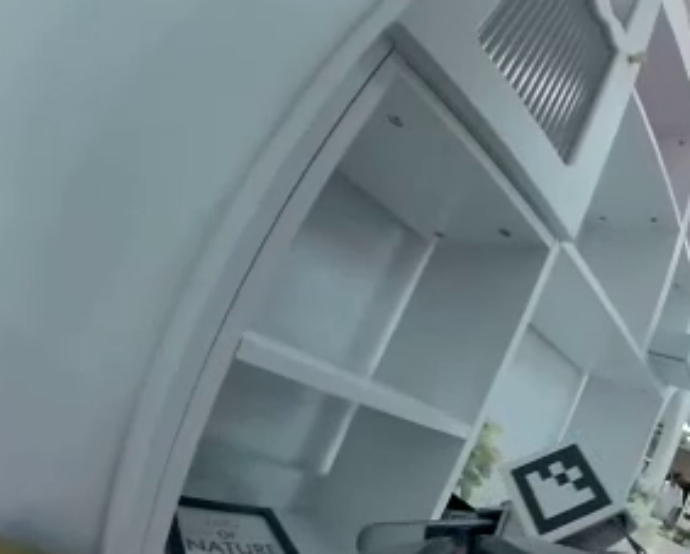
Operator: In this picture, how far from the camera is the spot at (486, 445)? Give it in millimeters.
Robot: 617
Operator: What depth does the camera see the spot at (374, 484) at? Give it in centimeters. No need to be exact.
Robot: 44
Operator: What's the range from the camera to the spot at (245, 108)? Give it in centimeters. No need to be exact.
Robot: 32
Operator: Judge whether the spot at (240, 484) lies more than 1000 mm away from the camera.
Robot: No.
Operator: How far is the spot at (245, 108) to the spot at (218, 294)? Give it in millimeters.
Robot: 163
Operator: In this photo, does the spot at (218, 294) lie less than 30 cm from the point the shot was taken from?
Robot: Yes.
